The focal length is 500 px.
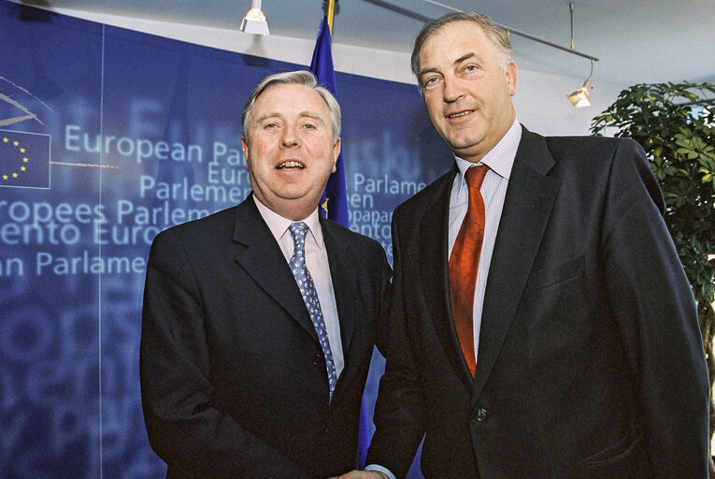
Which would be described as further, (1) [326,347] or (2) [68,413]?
(2) [68,413]

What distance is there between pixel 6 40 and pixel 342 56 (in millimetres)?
2505

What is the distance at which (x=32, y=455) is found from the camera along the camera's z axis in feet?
9.66

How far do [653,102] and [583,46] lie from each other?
1.75 m

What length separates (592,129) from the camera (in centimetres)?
397

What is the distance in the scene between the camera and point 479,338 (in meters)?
1.35

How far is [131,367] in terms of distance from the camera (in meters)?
3.25

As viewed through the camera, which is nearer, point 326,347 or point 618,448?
point 618,448

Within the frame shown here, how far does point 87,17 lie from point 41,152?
3.81 ft

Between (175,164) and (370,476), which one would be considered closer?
(370,476)

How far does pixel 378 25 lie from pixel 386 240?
1.76m

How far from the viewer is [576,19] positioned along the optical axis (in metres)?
4.18

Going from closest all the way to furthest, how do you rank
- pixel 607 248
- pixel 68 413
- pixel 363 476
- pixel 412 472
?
pixel 607 248, pixel 363 476, pixel 68 413, pixel 412 472

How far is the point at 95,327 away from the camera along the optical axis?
313 cm

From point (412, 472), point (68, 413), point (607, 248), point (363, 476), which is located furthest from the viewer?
point (412, 472)

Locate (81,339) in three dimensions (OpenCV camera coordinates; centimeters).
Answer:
(-168, 61, 308)

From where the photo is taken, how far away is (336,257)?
1.78 metres

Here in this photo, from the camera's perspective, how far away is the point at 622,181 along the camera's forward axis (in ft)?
4.32

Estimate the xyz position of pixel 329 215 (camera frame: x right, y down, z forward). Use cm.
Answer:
(-17, -15, 312)

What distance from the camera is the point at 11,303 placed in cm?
290

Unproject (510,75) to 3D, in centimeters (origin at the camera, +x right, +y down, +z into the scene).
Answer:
(51, -54, 167)

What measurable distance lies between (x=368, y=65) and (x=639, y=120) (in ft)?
7.57

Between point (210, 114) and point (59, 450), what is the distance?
231 cm
